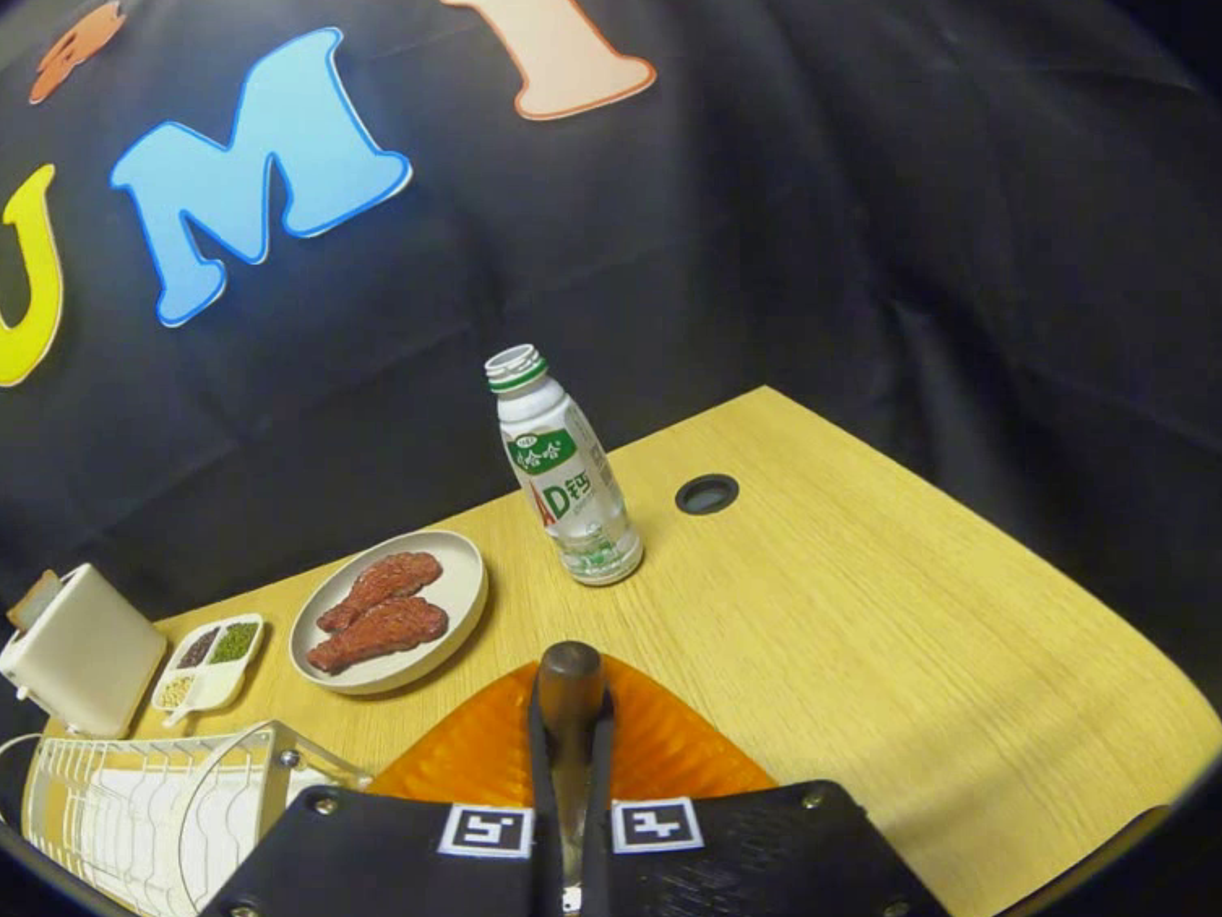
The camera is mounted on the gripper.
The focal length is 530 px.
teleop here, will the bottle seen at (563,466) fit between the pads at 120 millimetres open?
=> Yep
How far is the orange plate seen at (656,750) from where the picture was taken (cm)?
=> About 9.4 centimetres
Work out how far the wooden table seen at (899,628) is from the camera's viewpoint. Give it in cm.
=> About 23.7 centimetres
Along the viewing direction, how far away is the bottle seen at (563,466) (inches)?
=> About 13.0 inches
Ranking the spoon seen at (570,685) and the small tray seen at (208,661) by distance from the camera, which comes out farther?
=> The small tray
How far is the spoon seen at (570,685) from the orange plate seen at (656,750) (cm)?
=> About 2.5 centimetres
